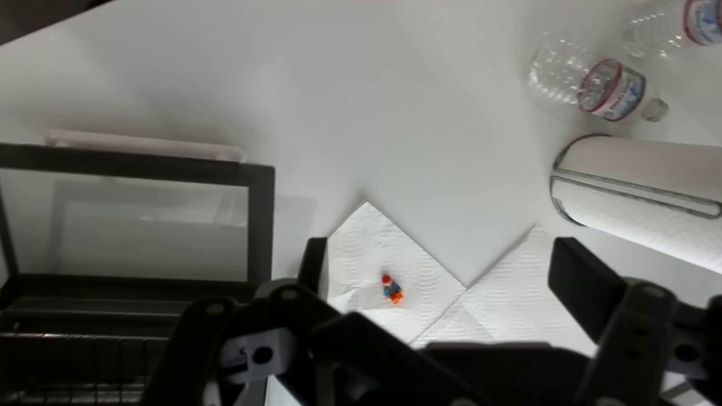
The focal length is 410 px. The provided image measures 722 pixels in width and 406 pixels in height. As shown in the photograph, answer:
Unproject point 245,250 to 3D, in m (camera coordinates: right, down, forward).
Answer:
(-0.150, 0.057, 0.524)

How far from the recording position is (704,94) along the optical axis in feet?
1.857

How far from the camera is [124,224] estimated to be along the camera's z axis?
499mm

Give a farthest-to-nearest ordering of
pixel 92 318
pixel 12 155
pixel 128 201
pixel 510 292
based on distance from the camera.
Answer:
pixel 510 292 → pixel 128 201 → pixel 92 318 → pixel 12 155

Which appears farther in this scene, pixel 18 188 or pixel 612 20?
pixel 612 20

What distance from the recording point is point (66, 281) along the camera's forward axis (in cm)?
49.6

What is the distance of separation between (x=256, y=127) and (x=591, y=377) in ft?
1.544

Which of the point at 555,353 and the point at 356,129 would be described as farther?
the point at 356,129

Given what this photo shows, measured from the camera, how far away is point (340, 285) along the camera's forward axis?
54.5 cm

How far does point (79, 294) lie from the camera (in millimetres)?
481

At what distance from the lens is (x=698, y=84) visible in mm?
561

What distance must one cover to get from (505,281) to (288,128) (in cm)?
36.3

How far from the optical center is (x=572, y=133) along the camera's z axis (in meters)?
0.552

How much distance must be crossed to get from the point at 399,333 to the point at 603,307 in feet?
1.549

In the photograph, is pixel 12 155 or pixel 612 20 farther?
pixel 612 20

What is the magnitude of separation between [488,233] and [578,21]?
290 mm

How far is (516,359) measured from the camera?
9.1 centimetres

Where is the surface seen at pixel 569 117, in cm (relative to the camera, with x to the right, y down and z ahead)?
(27.1, -11.6, 54.7)

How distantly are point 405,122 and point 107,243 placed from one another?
15.47 inches

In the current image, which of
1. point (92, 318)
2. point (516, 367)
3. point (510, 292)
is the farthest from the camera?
point (510, 292)

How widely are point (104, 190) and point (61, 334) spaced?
0.536 ft

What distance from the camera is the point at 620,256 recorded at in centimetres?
60.8

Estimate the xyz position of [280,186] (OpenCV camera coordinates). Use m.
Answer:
(-0.104, -0.024, 0.515)
